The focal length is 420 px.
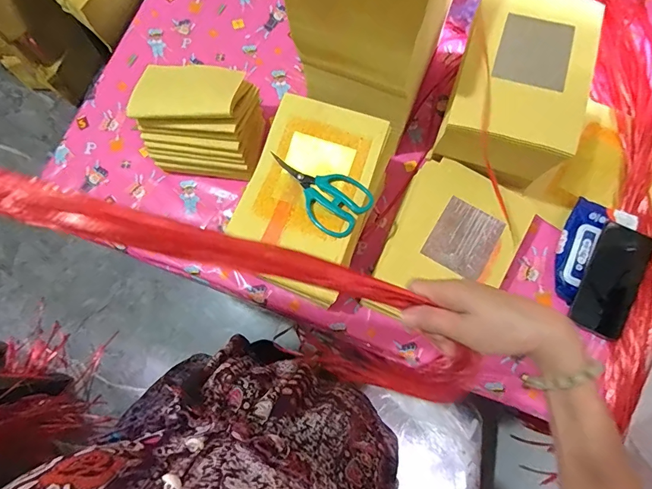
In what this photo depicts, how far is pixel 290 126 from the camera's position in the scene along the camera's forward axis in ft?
1.90

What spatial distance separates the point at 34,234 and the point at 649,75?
173.7 cm

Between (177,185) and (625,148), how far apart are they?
0.74 m

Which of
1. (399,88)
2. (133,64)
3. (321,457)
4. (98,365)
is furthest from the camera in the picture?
(98,365)

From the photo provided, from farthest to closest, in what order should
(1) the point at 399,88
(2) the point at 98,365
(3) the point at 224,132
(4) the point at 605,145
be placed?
(2) the point at 98,365 → (4) the point at 605,145 → (3) the point at 224,132 → (1) the point at 399,88

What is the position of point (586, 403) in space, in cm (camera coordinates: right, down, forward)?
(19.0, 11.6, 30.2)

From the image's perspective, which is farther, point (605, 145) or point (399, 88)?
point (605, 145)

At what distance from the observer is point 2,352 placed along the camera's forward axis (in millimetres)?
1328

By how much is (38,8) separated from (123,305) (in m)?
0.93

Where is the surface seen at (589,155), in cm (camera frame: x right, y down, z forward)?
(43.9, -14.9, 68.3)

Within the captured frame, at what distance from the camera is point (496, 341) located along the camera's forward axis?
32.1cm

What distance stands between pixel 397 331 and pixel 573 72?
421 mm

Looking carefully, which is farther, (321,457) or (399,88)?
(399,88)

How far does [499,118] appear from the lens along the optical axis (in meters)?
0.52

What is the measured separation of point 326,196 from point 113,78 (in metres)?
0.48

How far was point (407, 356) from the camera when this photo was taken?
24.86 inches

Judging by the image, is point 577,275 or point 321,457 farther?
point 577,275

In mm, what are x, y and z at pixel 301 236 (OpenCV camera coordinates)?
(-32, -10, 552)

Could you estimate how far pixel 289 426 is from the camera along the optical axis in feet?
1.44

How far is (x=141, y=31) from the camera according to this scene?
75.4 centimetres

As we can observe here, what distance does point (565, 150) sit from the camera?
50.4 cm

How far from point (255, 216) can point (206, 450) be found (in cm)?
31.0

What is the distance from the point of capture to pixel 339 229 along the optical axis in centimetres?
55.0
